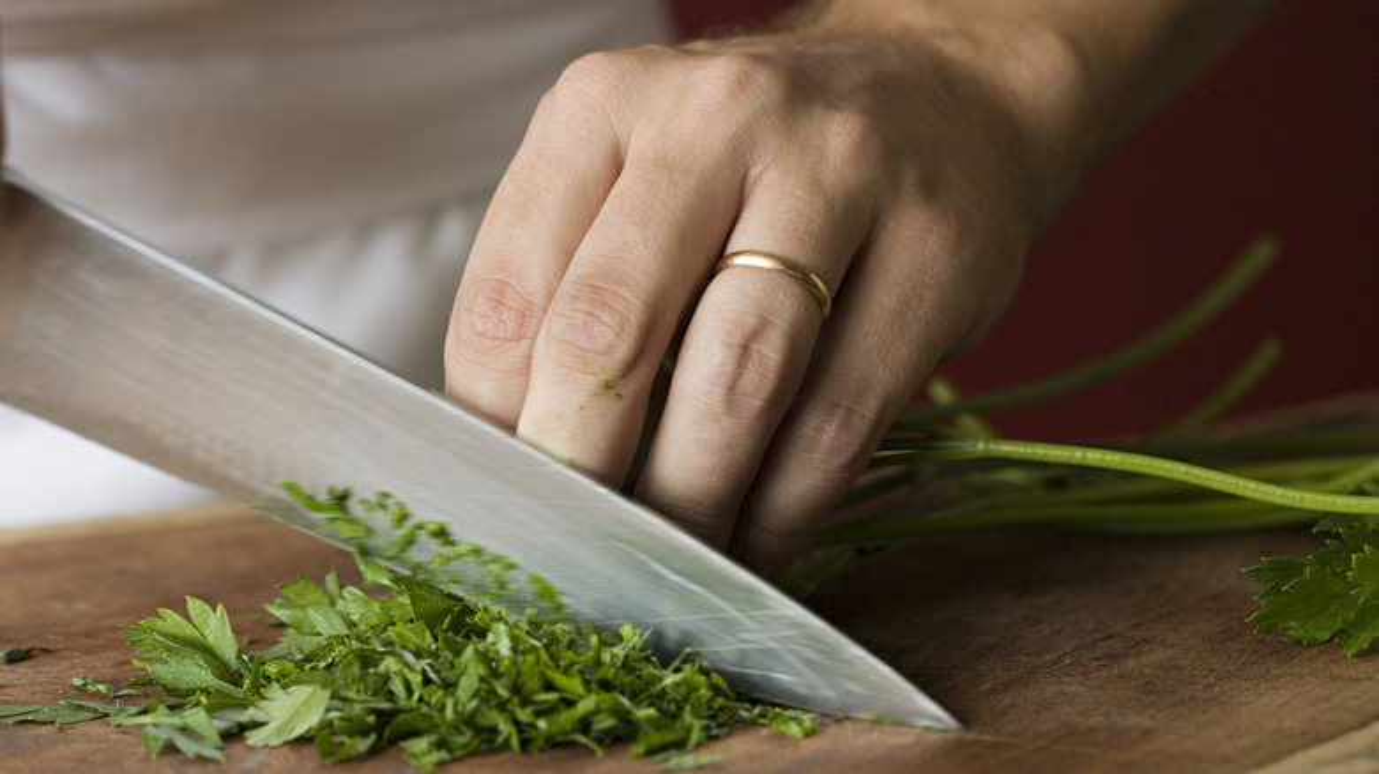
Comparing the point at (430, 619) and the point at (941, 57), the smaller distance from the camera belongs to the point at (430, 619).
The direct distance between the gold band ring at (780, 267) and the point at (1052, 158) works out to 10.6 cm.
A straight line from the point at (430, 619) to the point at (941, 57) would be 16.1 cm long.
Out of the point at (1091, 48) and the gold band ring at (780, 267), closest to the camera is the gold band ring at (780, 267).
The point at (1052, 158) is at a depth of 43.9 cm.
